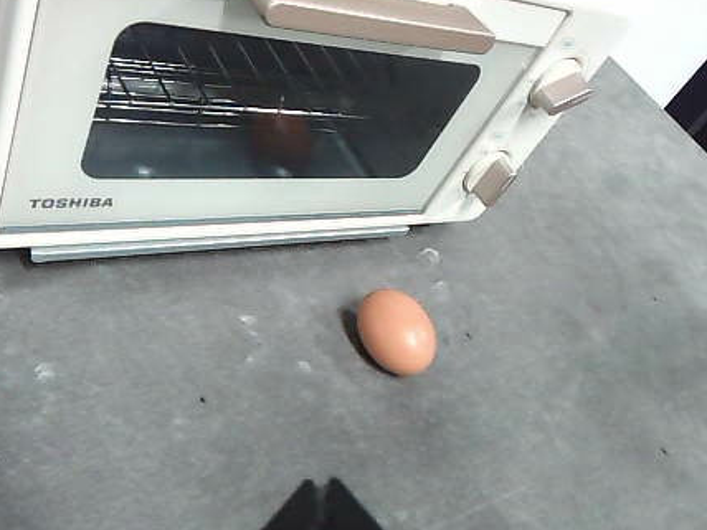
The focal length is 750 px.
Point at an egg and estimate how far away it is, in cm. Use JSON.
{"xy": [397, 331], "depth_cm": 46.0}
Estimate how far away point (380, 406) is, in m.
0.456
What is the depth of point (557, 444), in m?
0.504
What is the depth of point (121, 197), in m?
0.389
